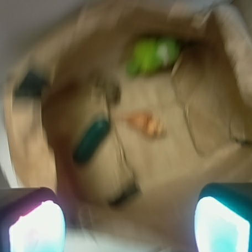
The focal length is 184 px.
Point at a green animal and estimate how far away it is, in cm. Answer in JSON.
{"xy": [149, 54], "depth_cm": 22.5}
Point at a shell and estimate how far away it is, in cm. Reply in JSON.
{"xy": [145, 124], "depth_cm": 23.5}
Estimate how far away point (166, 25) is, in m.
0.20
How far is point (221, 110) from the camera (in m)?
0.26
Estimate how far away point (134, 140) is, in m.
0.26
